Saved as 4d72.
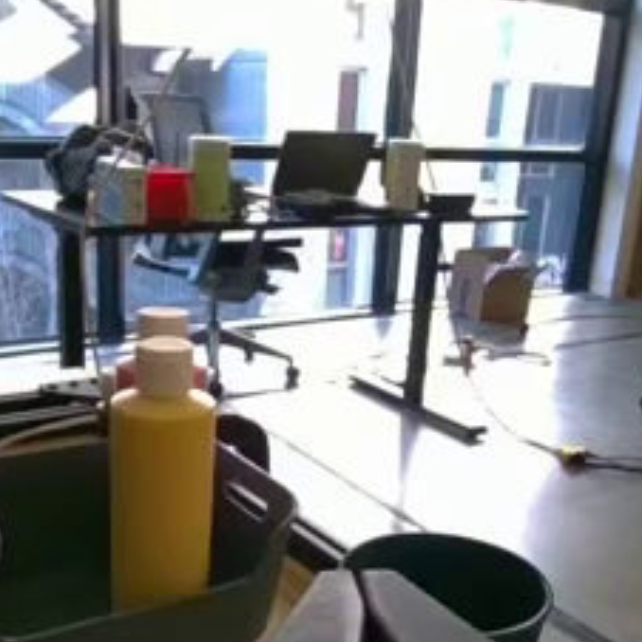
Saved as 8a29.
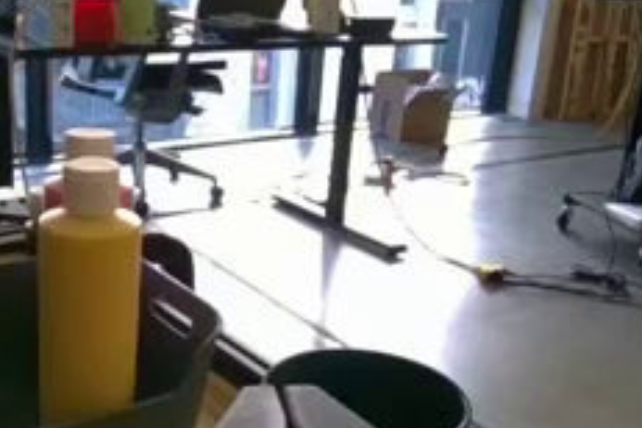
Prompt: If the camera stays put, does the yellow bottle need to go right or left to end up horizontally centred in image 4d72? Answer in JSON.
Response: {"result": "right"}

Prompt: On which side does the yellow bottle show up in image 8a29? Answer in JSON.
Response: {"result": "left"}

